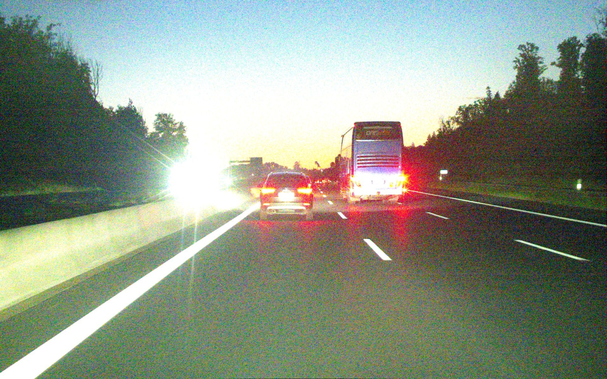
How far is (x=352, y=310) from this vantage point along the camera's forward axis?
12.1 m

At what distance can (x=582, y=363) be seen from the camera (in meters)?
8.72

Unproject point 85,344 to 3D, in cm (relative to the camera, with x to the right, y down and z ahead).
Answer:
(-190, 139, 951)

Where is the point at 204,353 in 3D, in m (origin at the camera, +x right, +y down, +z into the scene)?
(-0.83, 1.42, 9.20)

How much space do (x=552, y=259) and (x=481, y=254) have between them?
1.56 meters

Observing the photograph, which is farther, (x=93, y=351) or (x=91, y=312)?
(x=91, y=312)

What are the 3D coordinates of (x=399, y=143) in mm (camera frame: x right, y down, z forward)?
(4603, -1972, 50894)

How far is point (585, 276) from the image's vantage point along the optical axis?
1618 centimetres

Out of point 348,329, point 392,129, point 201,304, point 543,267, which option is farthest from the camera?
point 392,129

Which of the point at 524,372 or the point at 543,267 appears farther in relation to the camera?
the point at 543,267

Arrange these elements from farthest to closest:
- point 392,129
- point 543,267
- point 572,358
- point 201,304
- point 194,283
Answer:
point 392,129, point 543,267, point 194,283, point 201,304, point 572,358

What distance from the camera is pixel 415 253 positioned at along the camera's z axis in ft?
66.4

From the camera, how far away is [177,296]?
13.2 m

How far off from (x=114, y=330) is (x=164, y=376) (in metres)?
2.41

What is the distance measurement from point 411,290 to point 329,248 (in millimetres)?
7934

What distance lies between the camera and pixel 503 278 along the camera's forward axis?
615 inches

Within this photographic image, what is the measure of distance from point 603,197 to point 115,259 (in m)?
33.8

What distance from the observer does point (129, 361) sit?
28.4 ft

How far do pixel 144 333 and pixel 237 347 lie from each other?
51.4 inches

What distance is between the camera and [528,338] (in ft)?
32.7

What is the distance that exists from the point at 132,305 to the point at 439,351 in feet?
14.2

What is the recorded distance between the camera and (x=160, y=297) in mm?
12956

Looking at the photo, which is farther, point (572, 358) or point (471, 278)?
point (471, 278)
